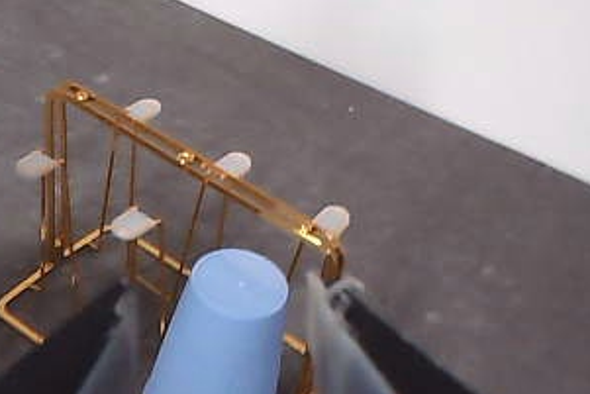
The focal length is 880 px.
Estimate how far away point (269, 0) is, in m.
0.98
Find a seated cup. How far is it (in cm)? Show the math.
Location: (220, 351)
Edge pixels: (159, 349), (281, 364)
Size in the image = sqrt((281 - 159)^2 + (364 - 349)^2) = 123 px
True size ≈ 7.1 cm
Depth = focal length * true size / size in the image = 880 * 7.1 / 123 = 50.8 cm
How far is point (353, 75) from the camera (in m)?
0.96
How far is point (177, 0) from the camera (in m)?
1.03
